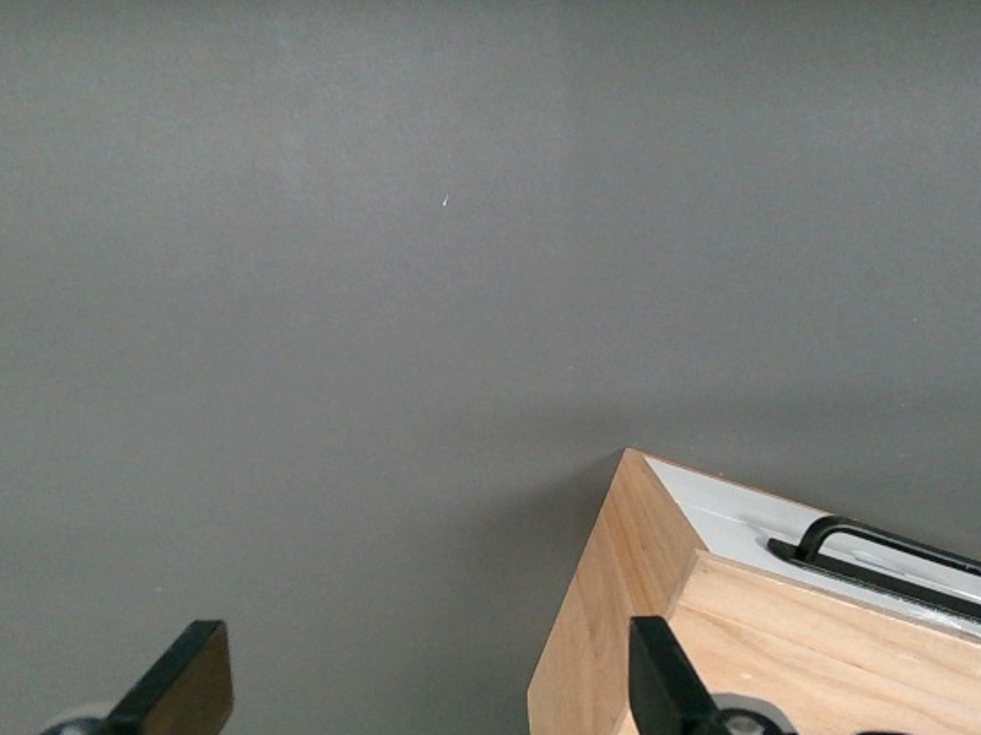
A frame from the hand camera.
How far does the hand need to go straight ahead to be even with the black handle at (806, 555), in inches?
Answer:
approx. 10.4 inches
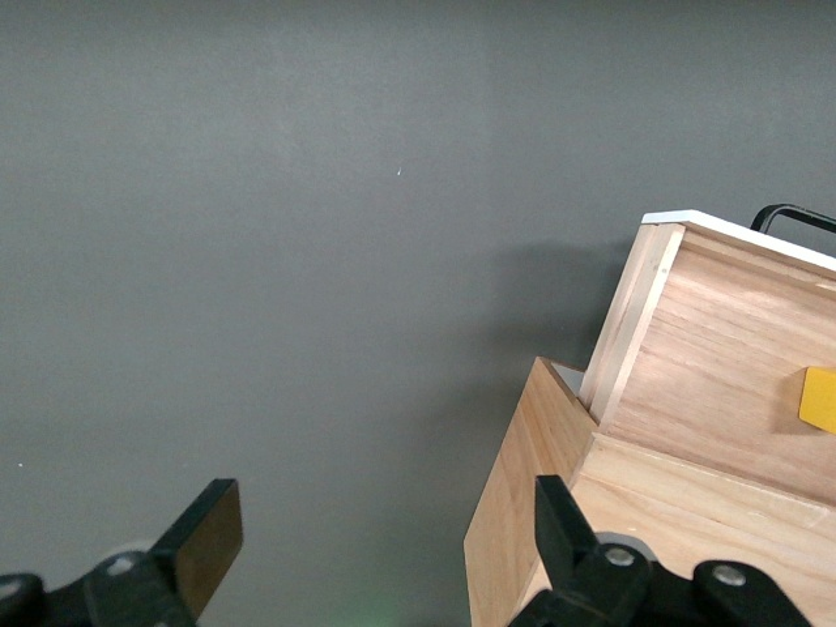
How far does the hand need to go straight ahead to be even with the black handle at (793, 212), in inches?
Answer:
approx. 9.7 inches
